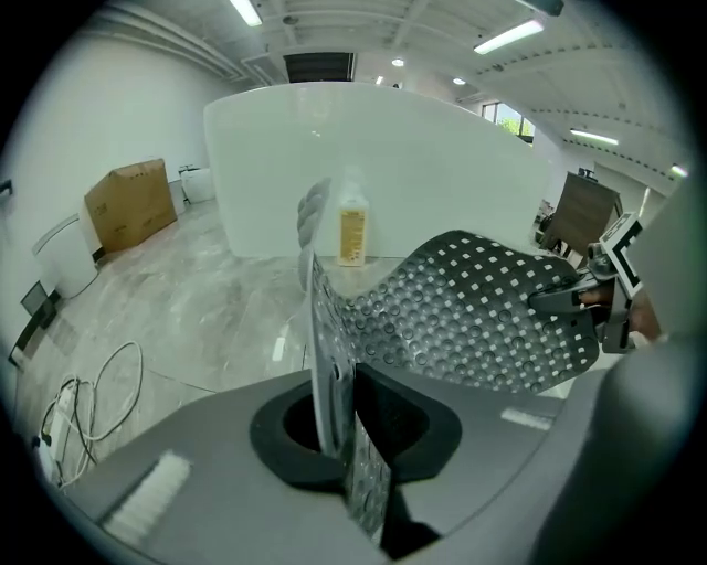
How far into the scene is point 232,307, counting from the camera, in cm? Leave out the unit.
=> 40.1
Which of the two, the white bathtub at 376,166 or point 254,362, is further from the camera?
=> white bathtub at 376,166
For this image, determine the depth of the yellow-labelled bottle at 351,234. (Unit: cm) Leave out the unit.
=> 50.4
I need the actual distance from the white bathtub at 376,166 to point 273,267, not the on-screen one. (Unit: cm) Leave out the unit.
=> 47.3
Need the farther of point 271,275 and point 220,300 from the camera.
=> point 271,275
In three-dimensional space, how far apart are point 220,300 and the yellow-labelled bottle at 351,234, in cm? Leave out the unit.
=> 44.7
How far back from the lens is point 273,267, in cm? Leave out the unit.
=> 55.3
